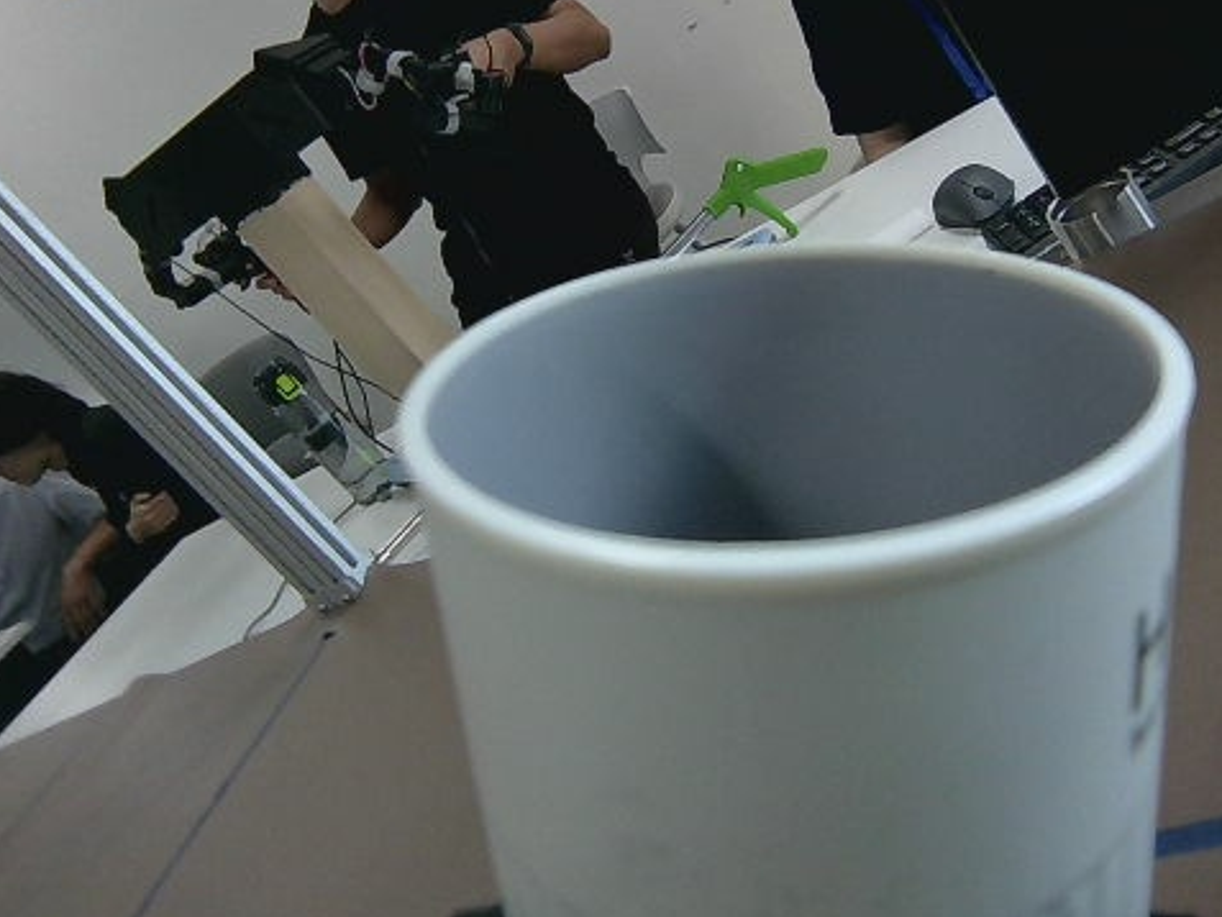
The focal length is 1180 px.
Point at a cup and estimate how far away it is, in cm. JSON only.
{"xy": [846, 674], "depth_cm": 8.9}
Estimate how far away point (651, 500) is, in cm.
14.4
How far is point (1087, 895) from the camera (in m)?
0.102
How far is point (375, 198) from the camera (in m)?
2.042
